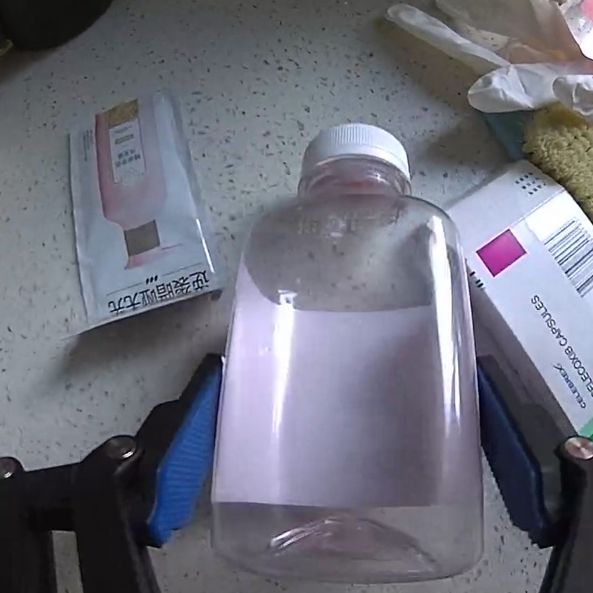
Input: How do the bottle and the desk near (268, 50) compare, which is closer to the camera?
Output: Looks like the bottle.
Input: How wide is the bottle from the gripper's point of view in cm?
Output: 6.0 centimeters, roughly.
Input: Where along the depth axis is the capsule box, counting from the camera in cm?
Output: About 13.9 centimeters.
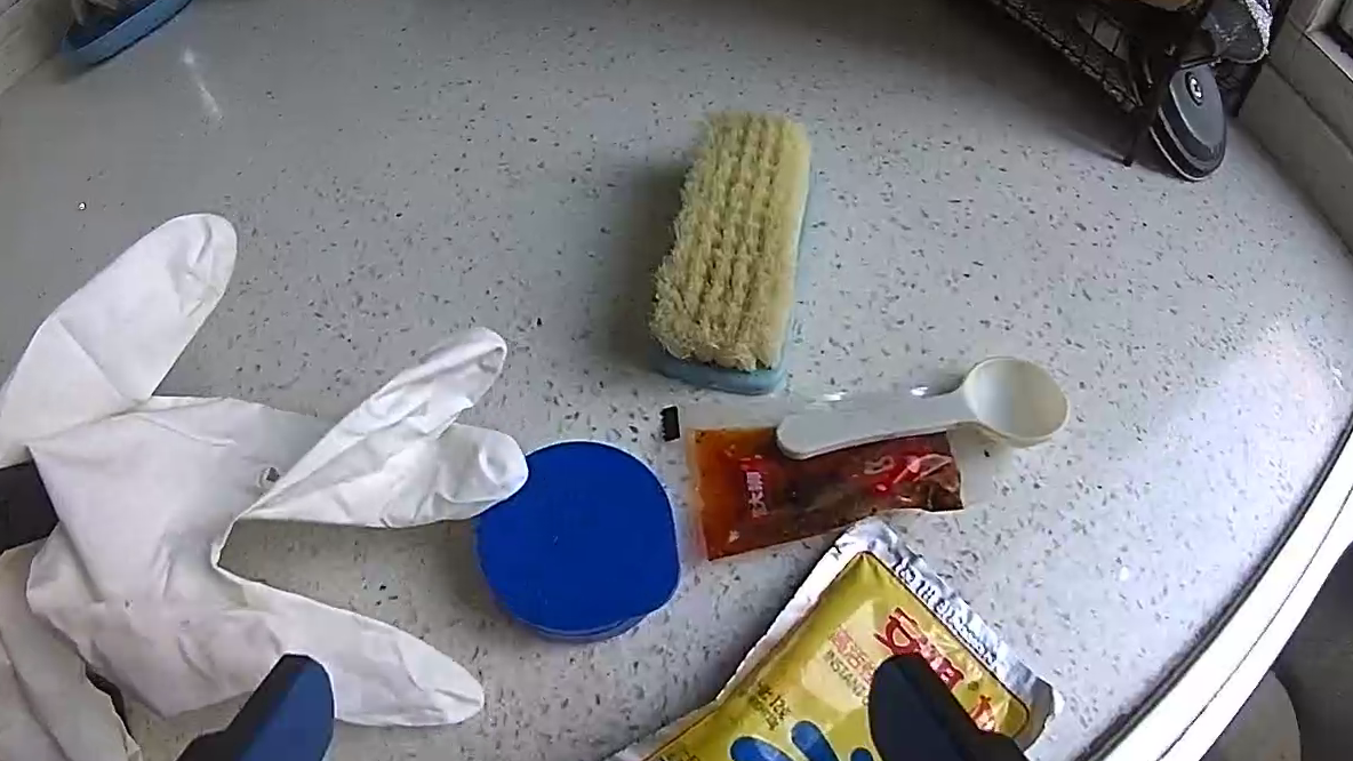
Input: How wide is the blue round lid from the gripper's point of view in cm?
Output: 4.5 centimeters, roughly.
Input: Where along the depth axis is the white measuring spoon, counting from the camera in cm?
Output: About 16.8 centimeters.
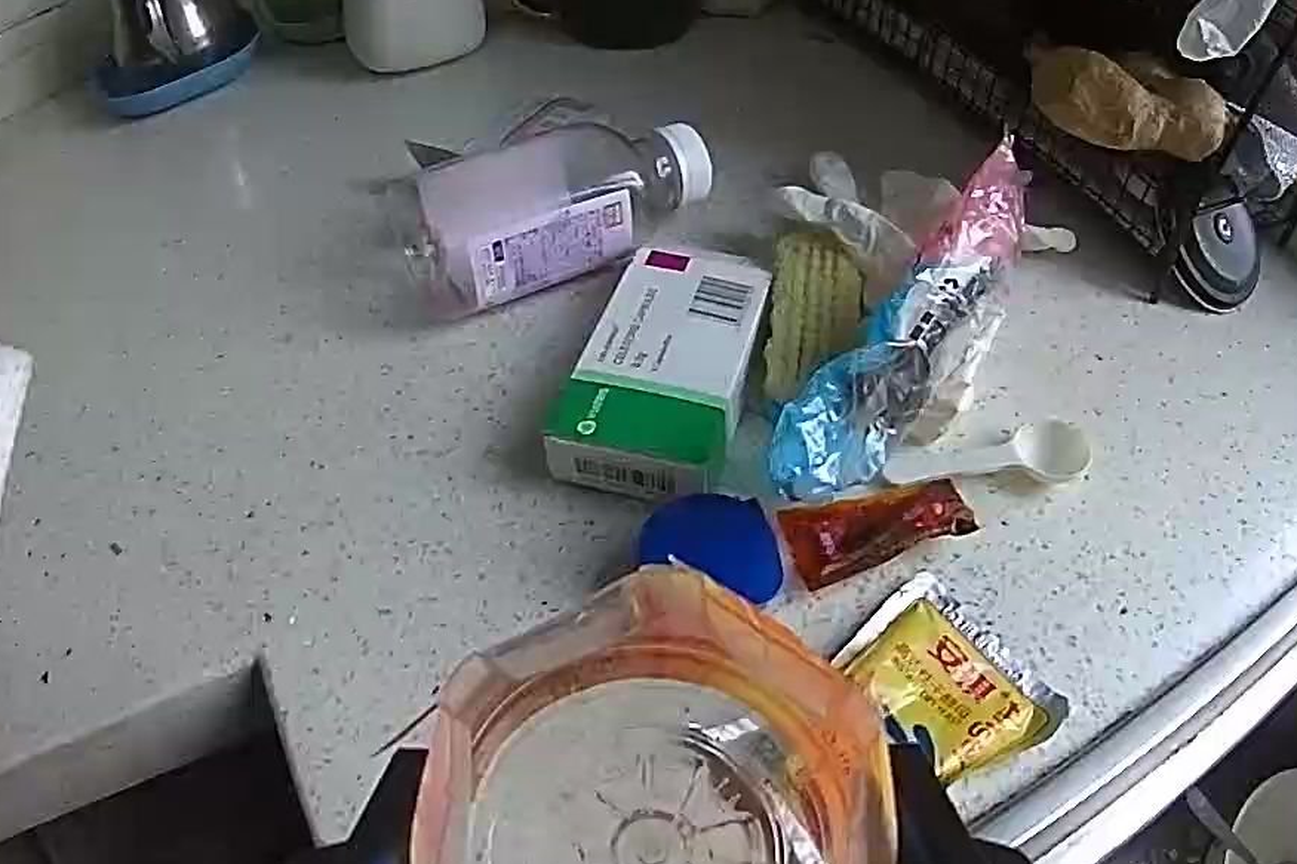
Input: Where along the depth axis is the blue-and-pink crumpled wrapper, counting from the camera in cm?
Output: About 28.6 centimeters.
